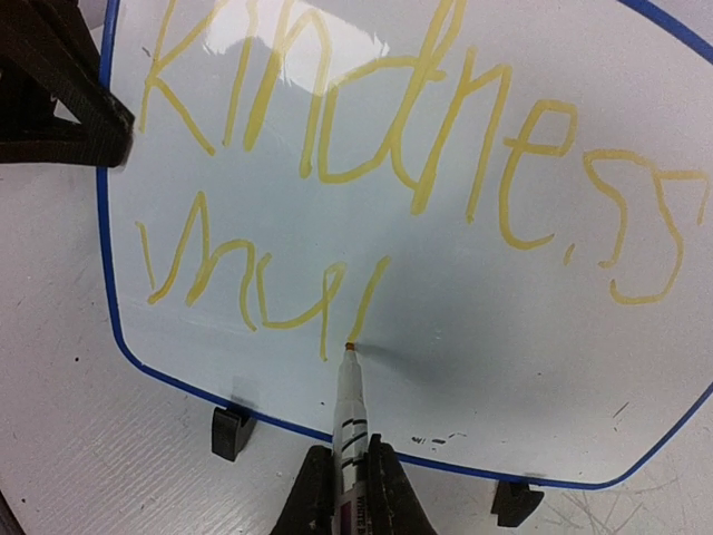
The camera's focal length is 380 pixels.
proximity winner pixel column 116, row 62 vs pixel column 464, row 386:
pixel column 116, row 62
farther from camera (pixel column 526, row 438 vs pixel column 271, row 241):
pixel column 526, row 438
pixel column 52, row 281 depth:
8 inches
